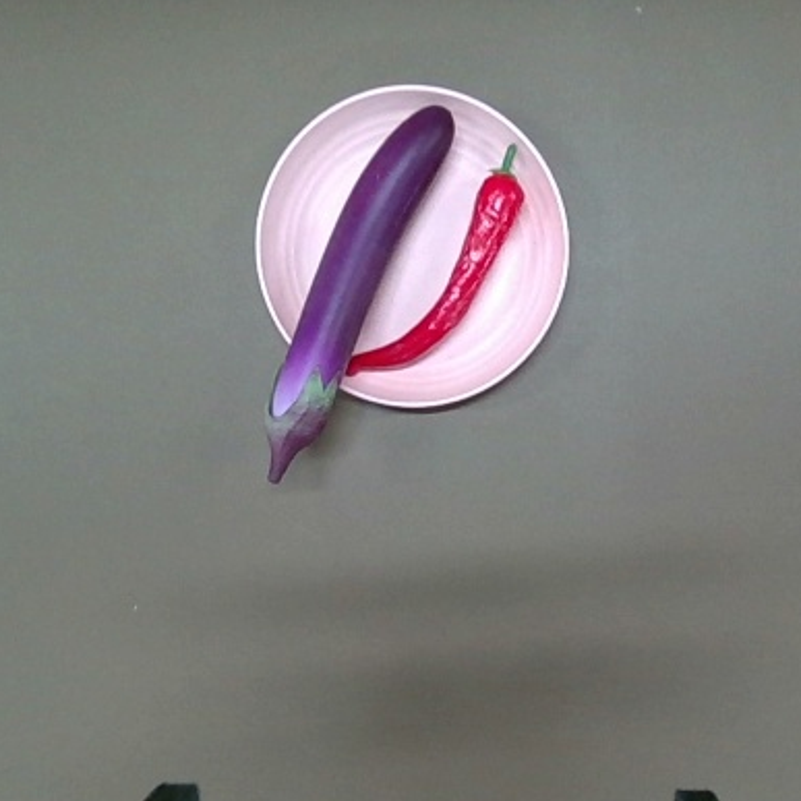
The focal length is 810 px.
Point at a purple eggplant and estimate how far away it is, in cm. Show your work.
Pixel: (398, 172)
Edges: (271, 456), (426, 109)
Span in the image = sqrt((426 - 271)^2 + (456 - 109)^2) = 380 px
True span ≈ 23.5 cm
Depth = focal length * true span / span in the image = 810 * 23.5 / 380 = 50.1 cm
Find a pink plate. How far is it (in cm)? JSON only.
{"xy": [315, 172], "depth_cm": 50.8}
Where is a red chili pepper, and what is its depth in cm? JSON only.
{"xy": [499, 197], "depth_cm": 50.4}
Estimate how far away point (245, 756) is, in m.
0.571
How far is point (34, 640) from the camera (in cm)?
56.0
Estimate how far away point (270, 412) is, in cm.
48.5
